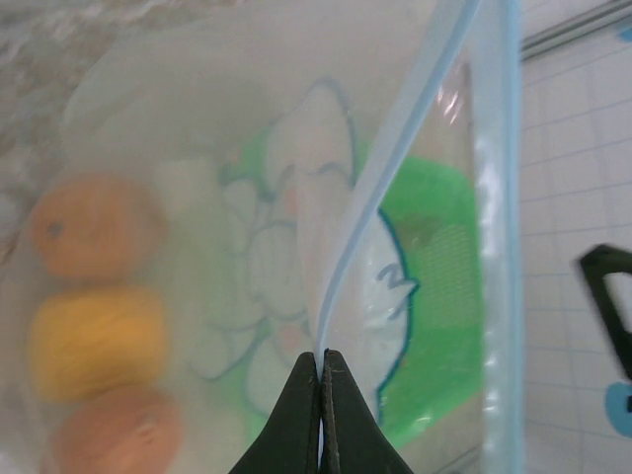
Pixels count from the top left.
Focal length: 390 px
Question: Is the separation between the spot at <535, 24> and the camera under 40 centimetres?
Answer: No

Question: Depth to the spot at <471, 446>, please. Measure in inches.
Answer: Approx. 24.3 inches

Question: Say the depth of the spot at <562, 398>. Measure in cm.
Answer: Approx. 67.9 centimetres

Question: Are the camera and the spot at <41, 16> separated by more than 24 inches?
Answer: No

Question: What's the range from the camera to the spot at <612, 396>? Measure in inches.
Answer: Approx. 24.8 inches

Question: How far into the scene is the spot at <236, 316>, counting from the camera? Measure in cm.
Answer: Approx. 23.2 centimetres

